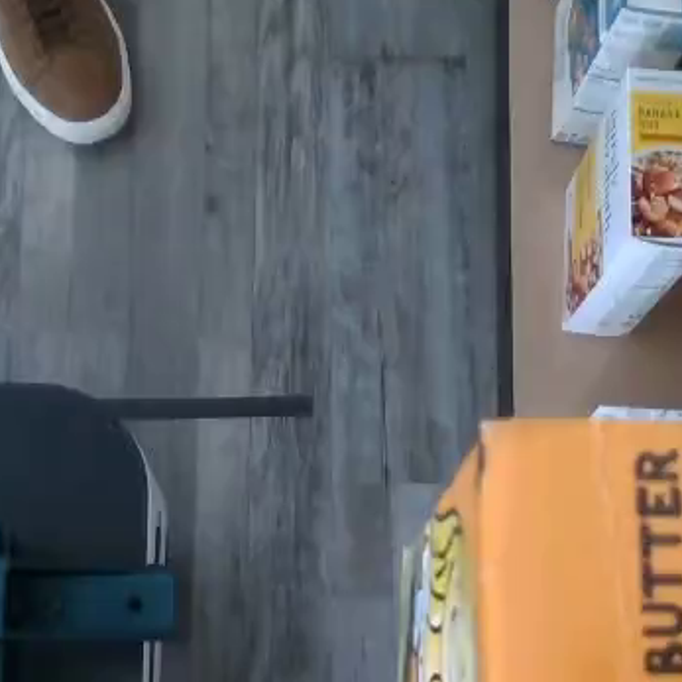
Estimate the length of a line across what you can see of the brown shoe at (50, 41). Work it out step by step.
Actual size: about 11.1 cm
Endpoints: (1, 62), (112, 16)
Size in pixels = sqrt((112 - 1)^2 + (62 - 16)^2) = 120 px
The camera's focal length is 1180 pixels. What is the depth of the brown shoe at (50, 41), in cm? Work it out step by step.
Depth = focal length * actual size / size in pixels = 1180 * 11.1 / 120 = 109.2 cm
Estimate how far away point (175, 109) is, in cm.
113.4
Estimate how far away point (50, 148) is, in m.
1.121
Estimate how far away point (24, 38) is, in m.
1.082
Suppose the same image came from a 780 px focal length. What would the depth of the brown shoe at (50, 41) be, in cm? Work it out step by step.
Depth = focal length * actual size / size in pixels = 780 * 11.1 / 120 = 72.2 cm
